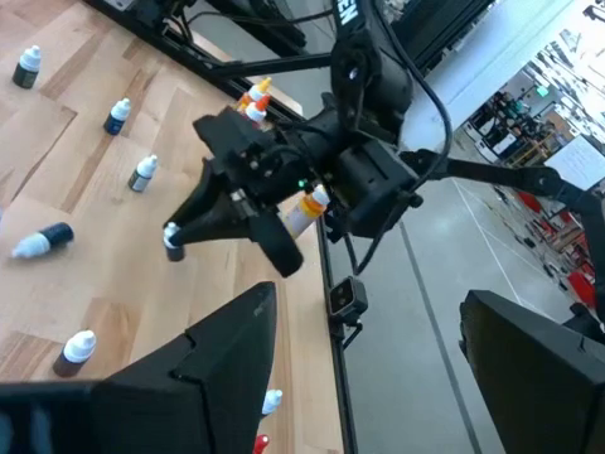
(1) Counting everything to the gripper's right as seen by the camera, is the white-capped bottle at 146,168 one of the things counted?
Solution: No.
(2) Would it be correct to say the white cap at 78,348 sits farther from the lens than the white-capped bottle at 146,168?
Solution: No.
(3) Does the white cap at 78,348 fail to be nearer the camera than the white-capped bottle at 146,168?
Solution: No.
